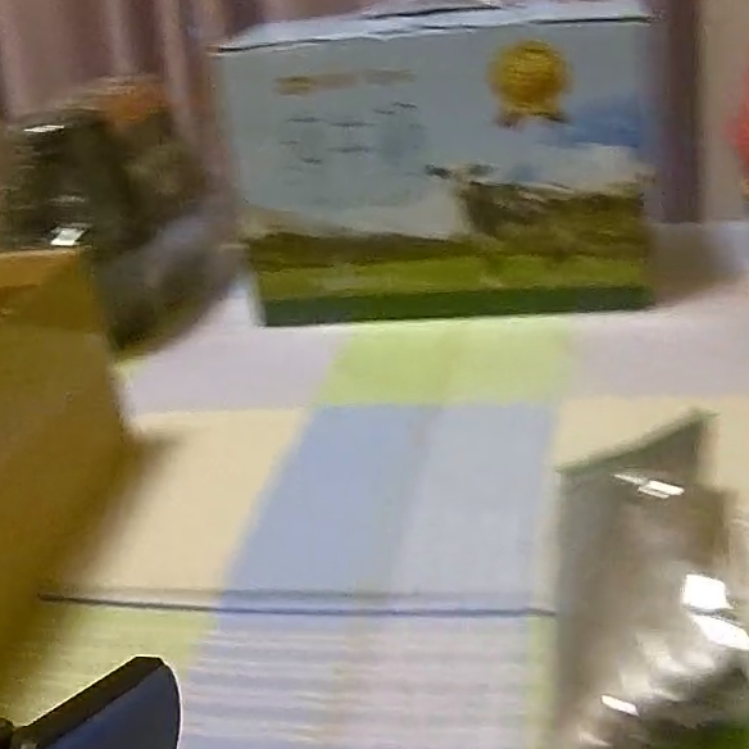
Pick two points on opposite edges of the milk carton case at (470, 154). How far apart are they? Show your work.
Real size ~ 27.4 cm
Endpoints: (233, 166), (653, 146)
Size in the image = sqrt((653 - 233)**2 + (166 - 146)**2) = 420 px
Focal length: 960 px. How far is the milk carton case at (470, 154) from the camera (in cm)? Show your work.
Depth = focal length * real size / size in the image = 960 * 27.4 / 420 = 62.6 cm
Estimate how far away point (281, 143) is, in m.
0.591
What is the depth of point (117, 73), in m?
1.511
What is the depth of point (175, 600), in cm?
42.5
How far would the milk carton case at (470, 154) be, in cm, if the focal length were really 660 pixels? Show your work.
Depth = focal length * real size / size in the image = 660 * 27.4 / 420 = 43.1 cm
